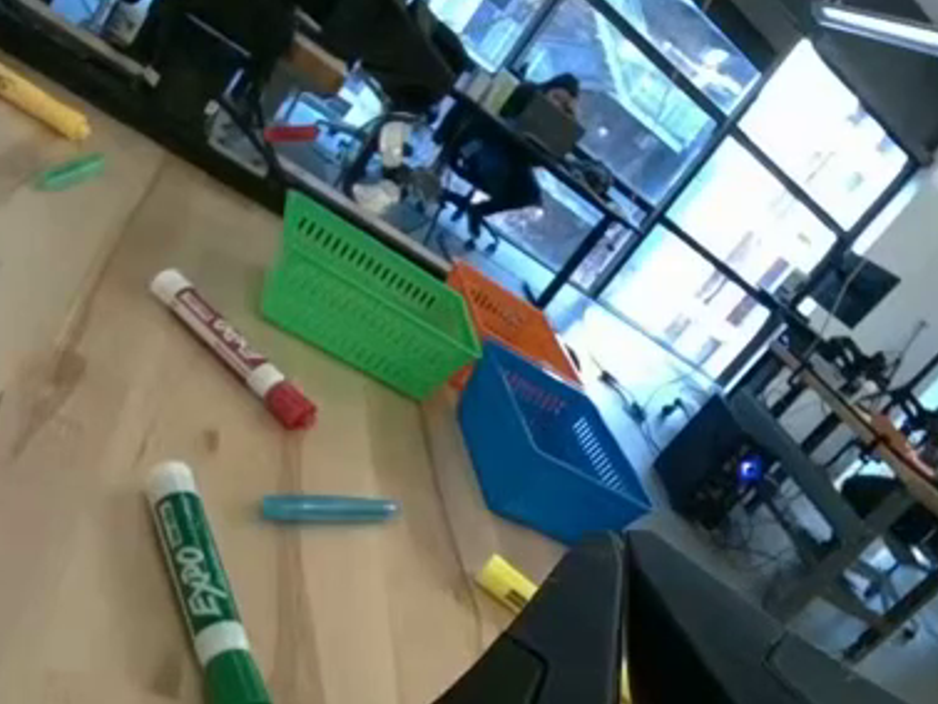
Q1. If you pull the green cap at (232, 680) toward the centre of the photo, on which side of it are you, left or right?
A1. right

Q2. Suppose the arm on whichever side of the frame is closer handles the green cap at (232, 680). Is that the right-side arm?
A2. no

